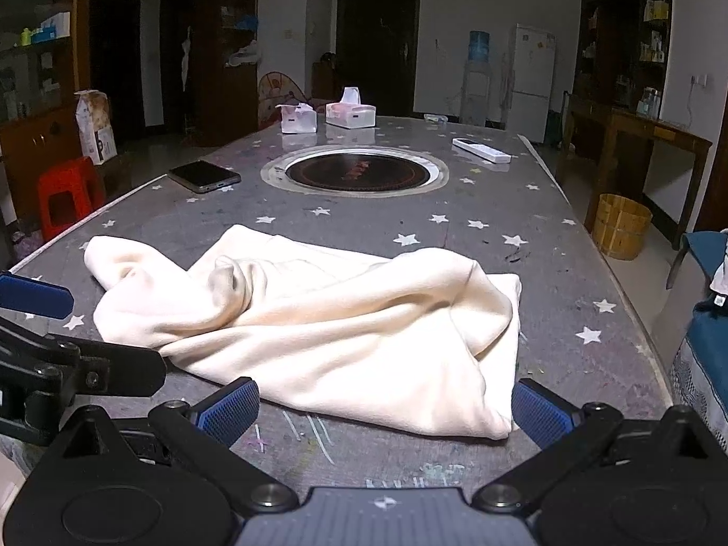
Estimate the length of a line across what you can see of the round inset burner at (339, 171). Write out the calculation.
Actual size ≈ 31.7 cm
Endpoints: (262, 169), (448, 174)
Apparent size = sqrt((448 - 262)^2 + (174 - 169)^2) = 186 px
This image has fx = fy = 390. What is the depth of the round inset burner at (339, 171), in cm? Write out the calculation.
Distance from the camera = focal length * actual size / apparent size = 390 * 31.7 / 186 = 66.5 cm
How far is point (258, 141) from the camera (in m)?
0.825
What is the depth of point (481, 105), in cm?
448.8
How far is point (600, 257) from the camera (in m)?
0.417
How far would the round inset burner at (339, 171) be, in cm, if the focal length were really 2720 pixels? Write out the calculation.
Distance from the camera = focal length * actual size / apparent size = 2720 * 31.7 / 186 = 463.6 cm
